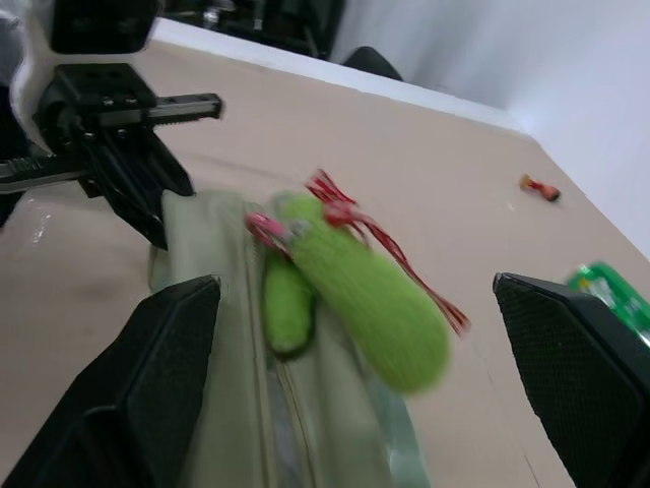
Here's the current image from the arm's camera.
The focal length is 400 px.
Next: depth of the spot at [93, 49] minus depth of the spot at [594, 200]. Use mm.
-503 mm.
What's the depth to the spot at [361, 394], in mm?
118 mm.
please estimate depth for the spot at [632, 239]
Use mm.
602 mm.
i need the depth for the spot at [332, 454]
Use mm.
111 mm.
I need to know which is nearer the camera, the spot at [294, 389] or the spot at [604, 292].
The spot at [294, 389].
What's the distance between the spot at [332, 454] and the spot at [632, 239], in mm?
678 mm.
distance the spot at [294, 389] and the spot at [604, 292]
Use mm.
390 mm.
